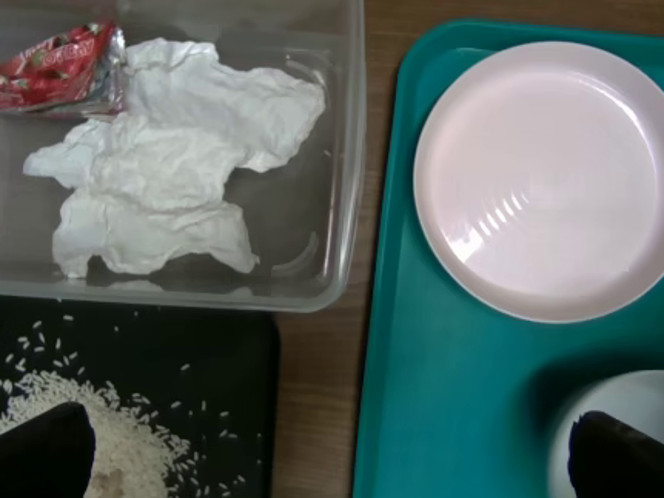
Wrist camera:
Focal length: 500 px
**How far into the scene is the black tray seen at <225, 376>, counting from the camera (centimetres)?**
34.6 centimeters.

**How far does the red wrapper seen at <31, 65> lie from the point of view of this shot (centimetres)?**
32.2 centimeters.

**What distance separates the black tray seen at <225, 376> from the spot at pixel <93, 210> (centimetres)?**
14.2 centimeters.

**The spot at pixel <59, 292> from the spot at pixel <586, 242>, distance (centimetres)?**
33.9 centimeters.

